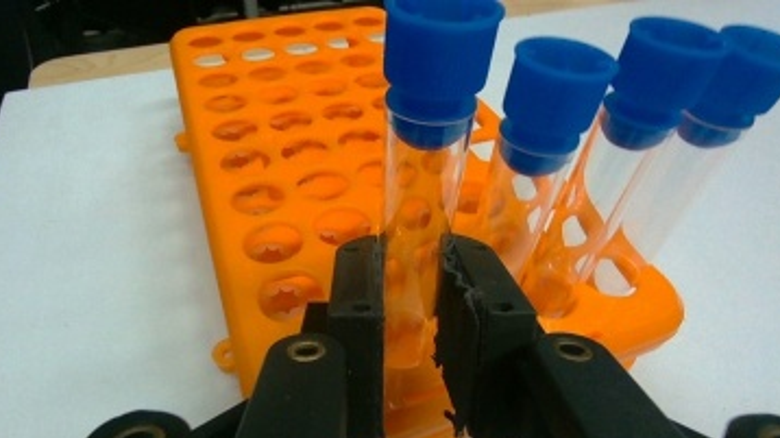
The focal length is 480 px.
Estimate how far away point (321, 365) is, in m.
0.069
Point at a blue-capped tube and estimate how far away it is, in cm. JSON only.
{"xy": [765, 62], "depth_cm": 8.5}
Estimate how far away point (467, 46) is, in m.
0.061
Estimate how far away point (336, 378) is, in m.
0.066
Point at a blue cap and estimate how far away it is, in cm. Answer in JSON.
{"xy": [563, 70], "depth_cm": 7.6}
